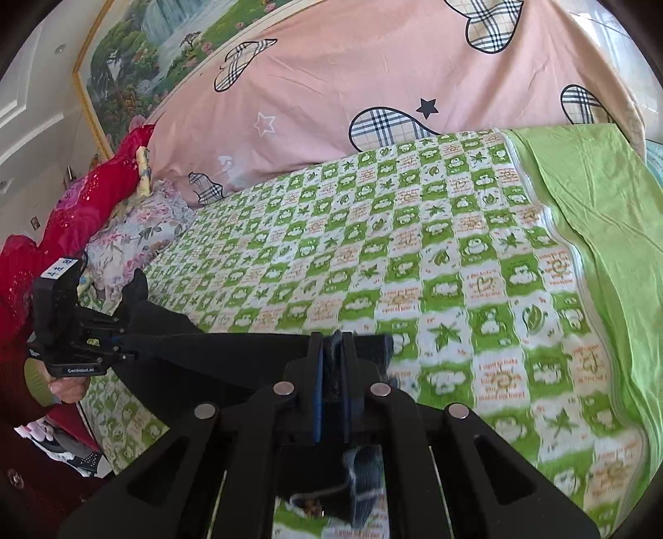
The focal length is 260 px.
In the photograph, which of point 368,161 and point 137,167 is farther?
point 137,167

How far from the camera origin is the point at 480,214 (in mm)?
260

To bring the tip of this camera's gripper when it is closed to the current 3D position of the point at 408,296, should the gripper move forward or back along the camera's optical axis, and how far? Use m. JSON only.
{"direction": "forward", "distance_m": 0.097}

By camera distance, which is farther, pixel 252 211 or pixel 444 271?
pixel 252 211

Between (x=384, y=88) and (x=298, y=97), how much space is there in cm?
17.5

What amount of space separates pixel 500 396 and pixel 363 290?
169mm

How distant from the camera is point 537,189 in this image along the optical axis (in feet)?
0.784

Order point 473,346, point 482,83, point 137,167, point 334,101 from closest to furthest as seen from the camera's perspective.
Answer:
point 473,346
point 482,83
point 334,101
point 137,167

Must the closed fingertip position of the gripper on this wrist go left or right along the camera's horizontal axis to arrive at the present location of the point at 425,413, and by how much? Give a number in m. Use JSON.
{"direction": "right", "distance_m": 0.029}

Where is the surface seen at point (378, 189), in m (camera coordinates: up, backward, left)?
(0.136, -0.393, -0.081)

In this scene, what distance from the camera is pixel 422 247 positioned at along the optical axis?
268mm

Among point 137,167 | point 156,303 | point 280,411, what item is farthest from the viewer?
point 137,167

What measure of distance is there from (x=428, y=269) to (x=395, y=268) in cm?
3.7

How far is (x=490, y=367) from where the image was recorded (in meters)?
0.141

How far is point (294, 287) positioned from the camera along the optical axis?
329 mm

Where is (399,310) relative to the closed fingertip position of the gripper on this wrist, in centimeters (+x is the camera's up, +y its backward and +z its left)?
(0.4, -8.7, -6.1)

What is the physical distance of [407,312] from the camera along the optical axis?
211mm

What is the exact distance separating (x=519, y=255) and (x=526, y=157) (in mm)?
205

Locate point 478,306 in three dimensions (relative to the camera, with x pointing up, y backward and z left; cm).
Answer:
(-2.7, -18.1, -12.2)

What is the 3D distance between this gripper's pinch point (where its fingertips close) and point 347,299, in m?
0.132

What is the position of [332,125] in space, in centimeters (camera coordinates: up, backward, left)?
(29.7, -45.3, -0.9)

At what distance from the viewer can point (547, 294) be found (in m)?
0.153

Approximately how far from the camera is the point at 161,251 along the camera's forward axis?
0.669 metres

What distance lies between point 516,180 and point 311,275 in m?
0.316

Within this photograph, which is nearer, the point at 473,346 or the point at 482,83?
the point at 473,346

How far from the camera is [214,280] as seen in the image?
17.51 inches

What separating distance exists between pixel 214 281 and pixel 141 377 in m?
0.255
